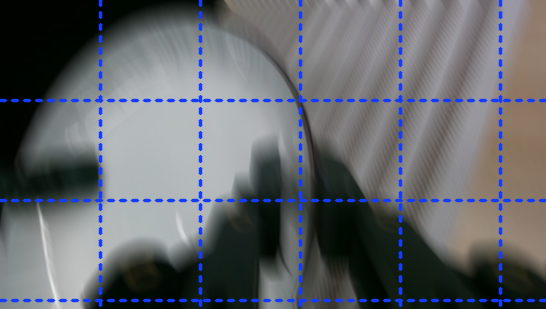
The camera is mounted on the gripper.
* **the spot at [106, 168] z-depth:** 168 mm
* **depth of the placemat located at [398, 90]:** 184 mm
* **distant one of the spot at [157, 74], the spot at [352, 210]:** the spot at [157, 74]
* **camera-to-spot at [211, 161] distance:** 136 mm
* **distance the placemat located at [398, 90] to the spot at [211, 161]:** 130 mm
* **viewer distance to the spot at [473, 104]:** 156 mm
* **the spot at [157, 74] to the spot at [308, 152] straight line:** 104 mm
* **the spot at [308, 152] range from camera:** 94 mm
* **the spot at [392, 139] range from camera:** 170 mm
